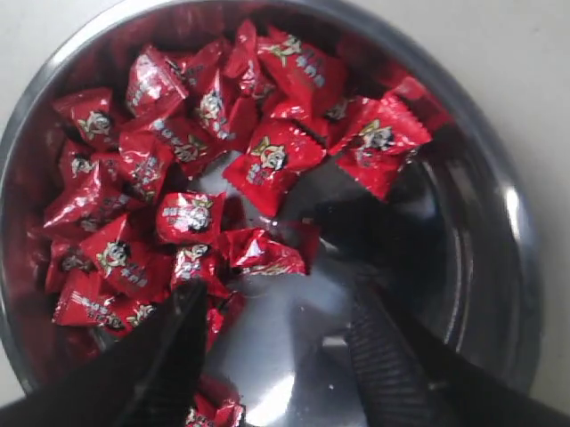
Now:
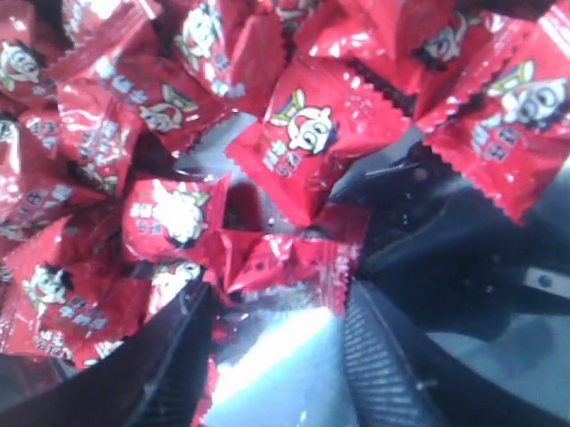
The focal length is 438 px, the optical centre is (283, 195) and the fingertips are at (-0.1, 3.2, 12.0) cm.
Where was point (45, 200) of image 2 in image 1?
[114, 203]
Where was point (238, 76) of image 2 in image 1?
[232, 128]
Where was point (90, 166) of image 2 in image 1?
[138, 185]
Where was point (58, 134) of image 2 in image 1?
[117, 166]
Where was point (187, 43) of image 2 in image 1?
[203, 111]
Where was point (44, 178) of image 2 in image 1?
[113, 190]
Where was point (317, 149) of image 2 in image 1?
[277, 167]
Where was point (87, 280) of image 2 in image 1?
[138, 252]
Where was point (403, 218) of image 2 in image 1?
[329, 209]
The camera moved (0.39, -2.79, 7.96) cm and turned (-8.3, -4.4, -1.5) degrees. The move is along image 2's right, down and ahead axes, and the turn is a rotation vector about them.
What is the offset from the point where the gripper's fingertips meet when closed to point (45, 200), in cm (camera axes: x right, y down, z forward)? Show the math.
Same point in image 1: (114, 203)
Lens distortion: small
Corrected for the turn = (114, 203) rotated by (8.3, 4.4, 1.5) degrees = (151, 136)
Parallax in x = 151 - 45 = 106 px
Pixels from centre = 151 - 283 = -132 px
Depth = (focal length × move right - pixels from centre × move ahead) / parallax = (438 × 0.39 - (-132) × 7.96) / 106 = (170.82 - (-1050.72)) / 106 = 1221.54 / 106 = 11.5 cm
Right of the camera = (x - centre x) × depth / focal length = (45 - 283) × 11.5 / 438 = -6.2 cm
Down from the camera = (y - centre y) × depth / focal length = (200 - 195) × 11.5 / 438 = 0.1 cm
From the fingertips = (right, down, depth) - fingertips = (-6.2, 0.1, 11.5) - (-0.1, 3.2, 12.0) = (-6.1, -3.1, -0.5) cm
Between the fingers? no
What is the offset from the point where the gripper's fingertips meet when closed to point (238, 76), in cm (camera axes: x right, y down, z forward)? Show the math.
Same point in image 1: (232, 128)
Lens distortion: small
Corrected for the turn = (232, 128) rotated by (8.3, 4.4, 1.5) degrees = (267, 61)
Parallax in x = 267 - 238 = 29 px
Pixels from centre = 267 - 283 = -16 px
Depth = (focal length × move right - pixels from centre × move ahead) / parallax = (438 × 0.39 - (-16) × 7.96) / 29 = (170.82 - (-127.36)) / 29 = 298.18 / 29 = 10.3 cm
Right of the camera = (x - centre x) × depth / focal length = (238 - 283) × 10.3 / 438 = -1.1 cm
Down from the camera = (y - centre y) × depth / focal length = (76 - 195) × 10.3 / 438 = -2.8 cm
From the fingertips = (right, down, depth) - fingertips = (-1.1, -2.8, 10.3) - (-0.1, 3.2, 12.0) = (-1.0, -6.0, -1.7) cm
Between the fingers? no
